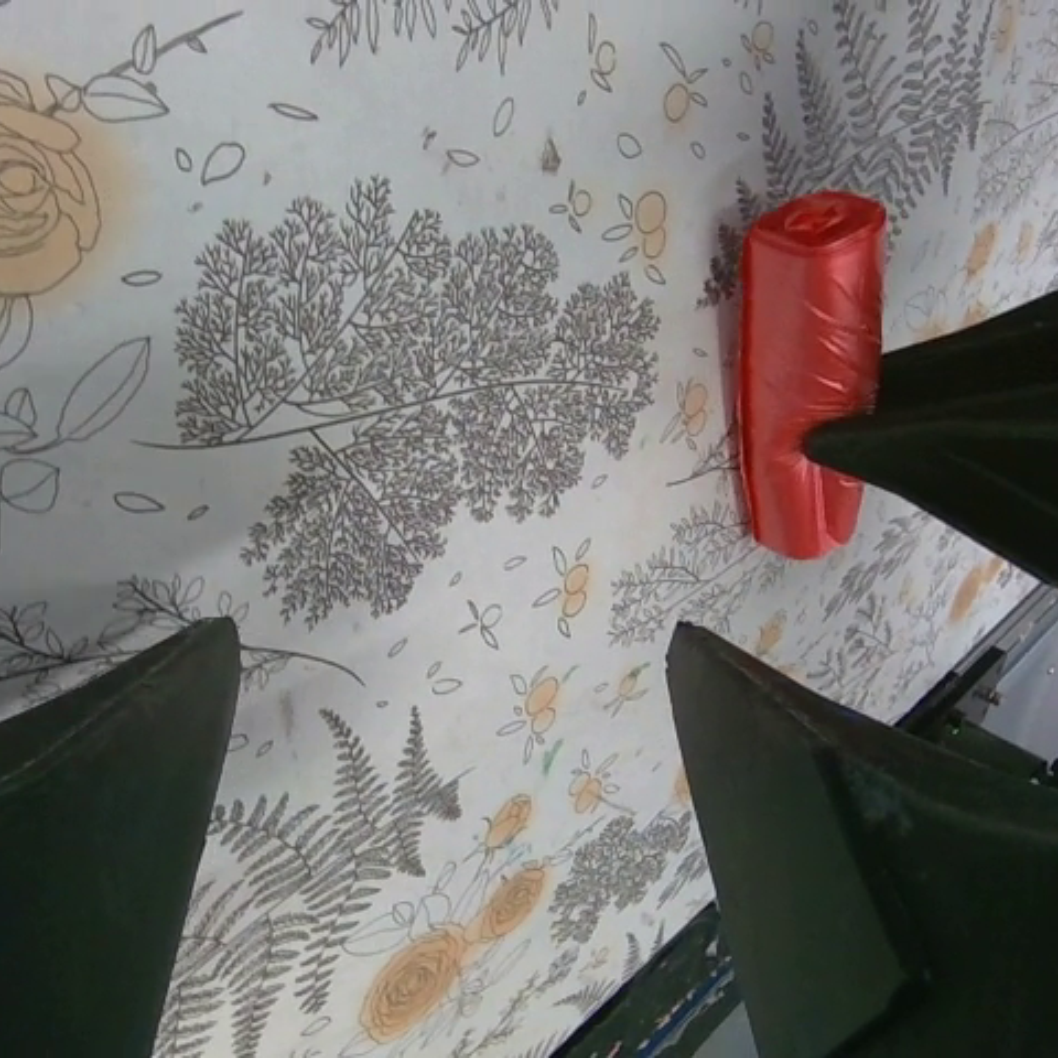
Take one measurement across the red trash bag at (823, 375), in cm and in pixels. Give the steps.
True span: about 3.8 cm
Endpoints: (736, 370), (877, 379)
Apparent span = sqrt((877 - 736)^2 + (379 - 370)^2) = 141 px
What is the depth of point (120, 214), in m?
0.128
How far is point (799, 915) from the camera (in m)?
0.093
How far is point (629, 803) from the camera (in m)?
0.314
